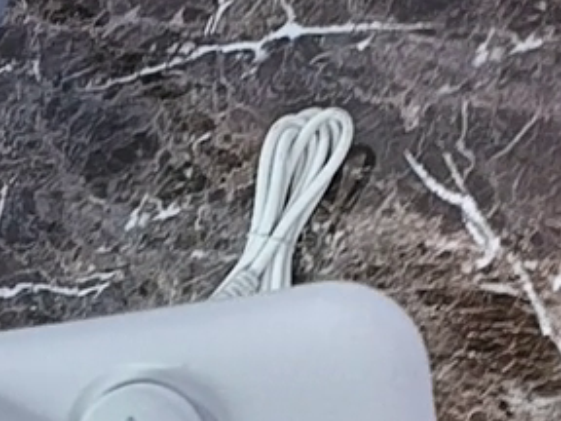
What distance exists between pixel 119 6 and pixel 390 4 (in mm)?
244

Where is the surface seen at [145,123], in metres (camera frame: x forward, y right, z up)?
(0.477, -0.098, 0.064)

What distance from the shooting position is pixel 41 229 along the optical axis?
1.594 ft

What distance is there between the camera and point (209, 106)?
455mm

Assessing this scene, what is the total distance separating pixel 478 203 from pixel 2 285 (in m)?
0.354

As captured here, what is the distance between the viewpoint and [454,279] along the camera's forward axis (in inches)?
13.33

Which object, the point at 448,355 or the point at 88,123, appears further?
the point at 88,123

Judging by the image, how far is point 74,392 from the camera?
6.0 centimetres

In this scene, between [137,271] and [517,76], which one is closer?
[517,76]

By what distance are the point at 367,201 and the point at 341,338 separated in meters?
0.319

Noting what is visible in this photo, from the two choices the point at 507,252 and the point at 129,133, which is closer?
the point at 507,252

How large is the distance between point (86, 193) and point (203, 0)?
17.3cm

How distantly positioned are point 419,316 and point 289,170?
11.0 centimetres

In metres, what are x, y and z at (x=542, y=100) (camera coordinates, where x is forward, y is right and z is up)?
(0.352, 0.147, 0.062)

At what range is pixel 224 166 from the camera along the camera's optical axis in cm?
43.1

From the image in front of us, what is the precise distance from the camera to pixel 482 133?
362mm

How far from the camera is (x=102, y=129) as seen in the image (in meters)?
0.496

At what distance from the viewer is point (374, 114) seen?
39.6cm

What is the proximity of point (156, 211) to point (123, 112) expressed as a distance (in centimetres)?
9.7

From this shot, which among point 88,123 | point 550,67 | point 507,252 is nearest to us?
point 507,252

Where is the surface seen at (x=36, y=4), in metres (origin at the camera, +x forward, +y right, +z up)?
(0.611, -0.237, 0.208)

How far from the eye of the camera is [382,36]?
1.359 ft

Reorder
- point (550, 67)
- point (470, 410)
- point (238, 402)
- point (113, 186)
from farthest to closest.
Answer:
point (113, 186) > point (550, 67) > point (470, 410) > point (238, 402)
